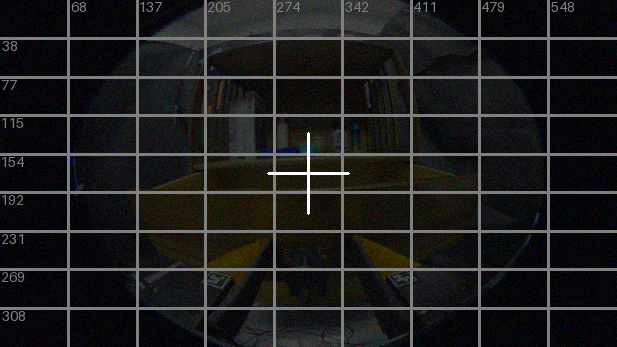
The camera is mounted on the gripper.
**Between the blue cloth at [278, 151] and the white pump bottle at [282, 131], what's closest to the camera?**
the blue cloth

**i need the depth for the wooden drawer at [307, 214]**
approximately 13.2 cm

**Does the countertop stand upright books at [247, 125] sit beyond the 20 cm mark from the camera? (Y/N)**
Y

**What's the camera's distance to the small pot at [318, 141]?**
approximately 59.3 cm

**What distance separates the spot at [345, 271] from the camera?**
approximately 14.6 cm

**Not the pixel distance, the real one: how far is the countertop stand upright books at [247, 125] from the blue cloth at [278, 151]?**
approximately 14.9 cm

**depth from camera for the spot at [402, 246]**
approximately 14.5 cm

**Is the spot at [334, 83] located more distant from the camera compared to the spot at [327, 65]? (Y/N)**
Y

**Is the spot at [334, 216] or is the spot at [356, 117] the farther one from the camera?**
the spot at [356, 117]

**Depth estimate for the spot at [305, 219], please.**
approximately 13.3 cm

